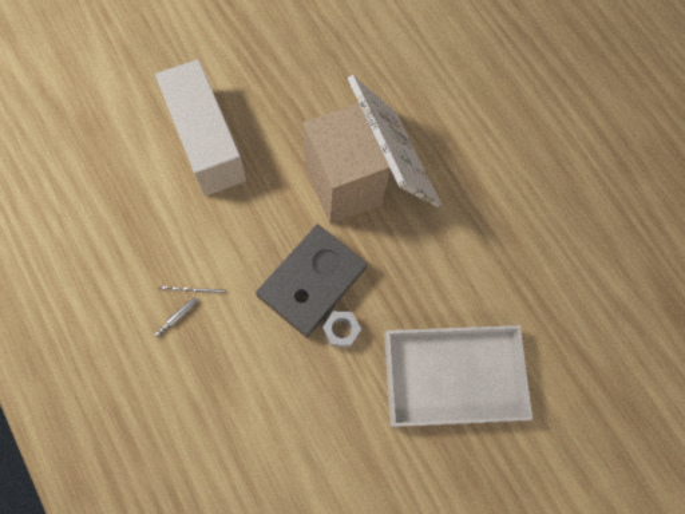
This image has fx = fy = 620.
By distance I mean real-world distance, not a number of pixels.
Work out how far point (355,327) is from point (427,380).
3 in
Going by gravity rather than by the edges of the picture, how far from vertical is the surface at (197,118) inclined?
90 degrees
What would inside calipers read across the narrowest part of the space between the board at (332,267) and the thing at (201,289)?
1 in
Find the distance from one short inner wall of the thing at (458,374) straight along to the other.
4 in
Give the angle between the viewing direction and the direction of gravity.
17 degrees
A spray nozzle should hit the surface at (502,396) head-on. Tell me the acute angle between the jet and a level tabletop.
90 degrees
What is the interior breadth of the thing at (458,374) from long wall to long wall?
3 in
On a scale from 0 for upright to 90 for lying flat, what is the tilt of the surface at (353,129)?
90 degrees
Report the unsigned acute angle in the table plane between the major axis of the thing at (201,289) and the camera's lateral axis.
2 degrees
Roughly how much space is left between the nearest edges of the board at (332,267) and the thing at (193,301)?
2 in
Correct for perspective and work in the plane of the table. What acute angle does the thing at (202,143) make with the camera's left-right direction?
66 degrees
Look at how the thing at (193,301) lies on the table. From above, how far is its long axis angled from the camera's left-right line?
45 degrees
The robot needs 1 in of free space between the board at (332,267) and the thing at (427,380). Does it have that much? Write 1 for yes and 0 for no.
1
